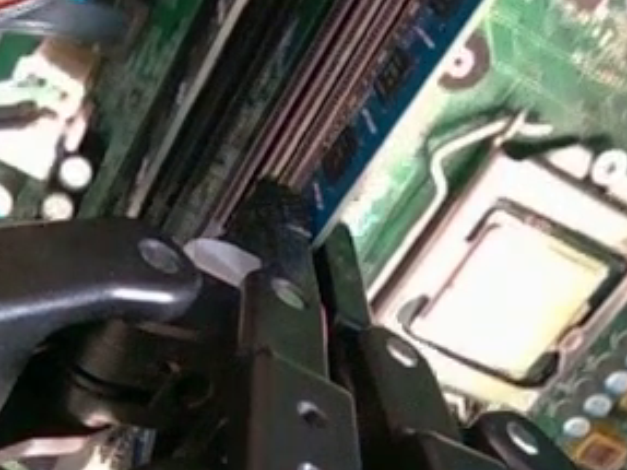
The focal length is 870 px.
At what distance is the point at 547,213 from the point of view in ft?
0.61

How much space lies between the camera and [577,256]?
0.19 meters

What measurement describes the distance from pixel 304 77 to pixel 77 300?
0.269 ft

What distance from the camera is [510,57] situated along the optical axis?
17.6cm

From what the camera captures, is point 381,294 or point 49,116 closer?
point 49,116

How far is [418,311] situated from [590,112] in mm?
54

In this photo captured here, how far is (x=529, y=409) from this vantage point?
0.21 meters

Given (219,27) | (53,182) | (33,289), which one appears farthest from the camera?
(53,182)

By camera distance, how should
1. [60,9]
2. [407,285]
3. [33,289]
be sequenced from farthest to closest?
[407,285] → [60,9] → [33,289]

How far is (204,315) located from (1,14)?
0.05 metres

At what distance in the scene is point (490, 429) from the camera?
12.4 cm

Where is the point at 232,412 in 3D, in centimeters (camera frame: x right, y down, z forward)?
(-0.9, 2.0, 9.5)

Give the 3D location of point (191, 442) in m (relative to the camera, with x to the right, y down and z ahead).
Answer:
(-0.014, 0.024, 0.099)

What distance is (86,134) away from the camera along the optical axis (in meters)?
0.17

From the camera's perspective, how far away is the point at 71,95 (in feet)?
0.49

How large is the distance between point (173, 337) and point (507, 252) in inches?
3.84

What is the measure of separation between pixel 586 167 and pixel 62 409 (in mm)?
121

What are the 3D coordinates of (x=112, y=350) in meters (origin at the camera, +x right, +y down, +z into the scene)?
(-0.026, 0.015, 0.109)

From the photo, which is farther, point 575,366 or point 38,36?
point 575,366

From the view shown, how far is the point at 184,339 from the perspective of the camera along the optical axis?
11.3cm

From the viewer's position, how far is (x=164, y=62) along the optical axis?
0.17 meters

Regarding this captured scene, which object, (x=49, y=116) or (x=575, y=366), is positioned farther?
(x=575, y=366)
